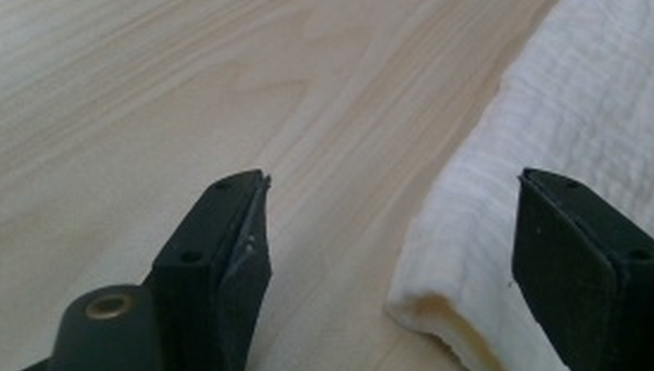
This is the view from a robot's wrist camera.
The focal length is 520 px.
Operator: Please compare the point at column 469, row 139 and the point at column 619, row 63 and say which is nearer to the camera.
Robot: point at column 469, row 139
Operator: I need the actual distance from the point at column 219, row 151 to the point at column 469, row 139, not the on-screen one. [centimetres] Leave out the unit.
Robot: 8.2
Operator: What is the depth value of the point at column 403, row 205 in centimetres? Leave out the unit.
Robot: 15.8
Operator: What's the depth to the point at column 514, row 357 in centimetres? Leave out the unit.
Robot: 13.2
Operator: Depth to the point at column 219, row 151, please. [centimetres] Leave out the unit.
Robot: 15.5
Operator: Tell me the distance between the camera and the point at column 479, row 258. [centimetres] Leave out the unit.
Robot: 14.3
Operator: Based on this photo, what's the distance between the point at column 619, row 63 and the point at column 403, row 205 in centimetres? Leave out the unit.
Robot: 12.7
